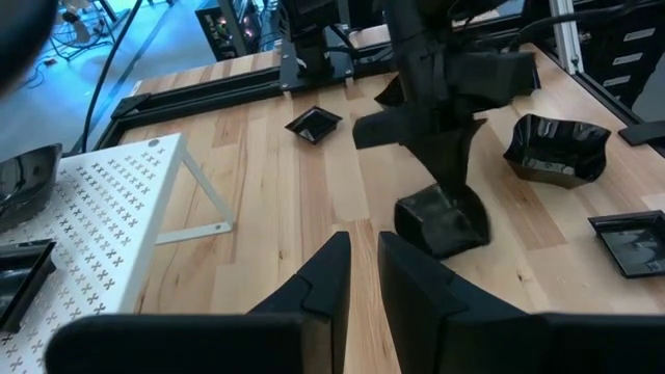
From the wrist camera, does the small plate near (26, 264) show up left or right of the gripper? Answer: Left
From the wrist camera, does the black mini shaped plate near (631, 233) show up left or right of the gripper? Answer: Right
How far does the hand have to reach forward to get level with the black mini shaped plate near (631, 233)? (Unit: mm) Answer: Around 175 mm
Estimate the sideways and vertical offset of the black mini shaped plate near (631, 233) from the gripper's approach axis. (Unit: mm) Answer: Right by 258 mm, down by 84 mm
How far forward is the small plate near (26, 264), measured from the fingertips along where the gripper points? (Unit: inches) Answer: Around 3.4 in
